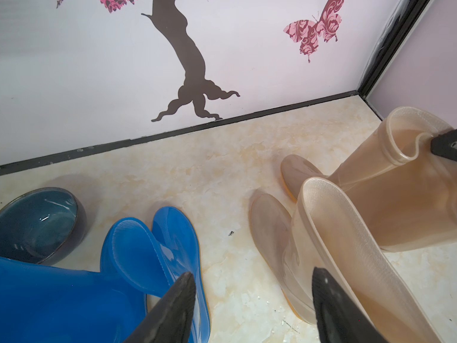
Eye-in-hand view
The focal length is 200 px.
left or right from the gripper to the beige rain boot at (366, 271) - Right.
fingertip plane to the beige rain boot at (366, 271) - 6.8cm.
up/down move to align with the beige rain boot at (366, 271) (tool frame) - Down by 8.0cm.
